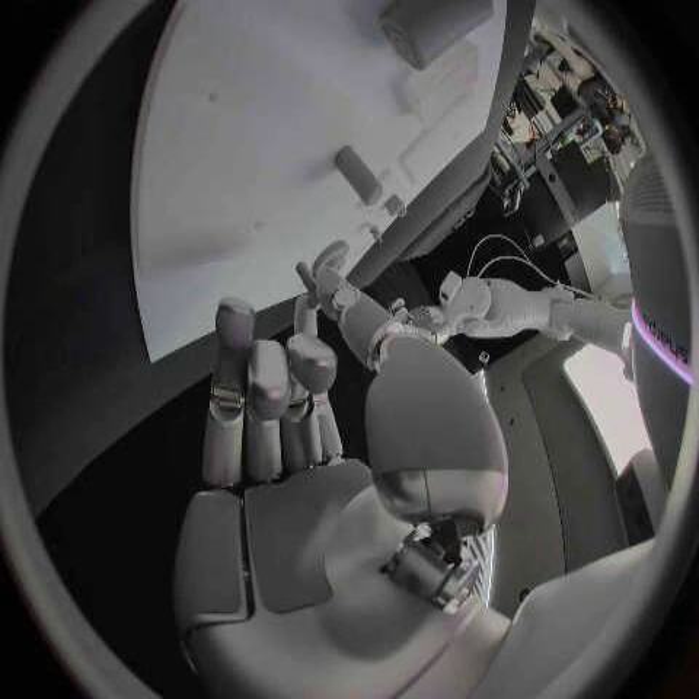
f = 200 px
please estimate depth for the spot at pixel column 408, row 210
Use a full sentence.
Relative to the camera, the spot at pixel column 408, row 210 sits at a depth of 13.9 inches.

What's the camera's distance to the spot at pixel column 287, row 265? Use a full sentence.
The camera depth at the spot at pixel column 287, row 265 is 8.5 inches.

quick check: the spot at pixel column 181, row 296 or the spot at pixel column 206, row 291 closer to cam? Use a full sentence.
Of the spot at pixel column 181, row 296 and the spot at pixel column 206, row 291, the lower depth value goes to the spot at pixel column 181, row 296.

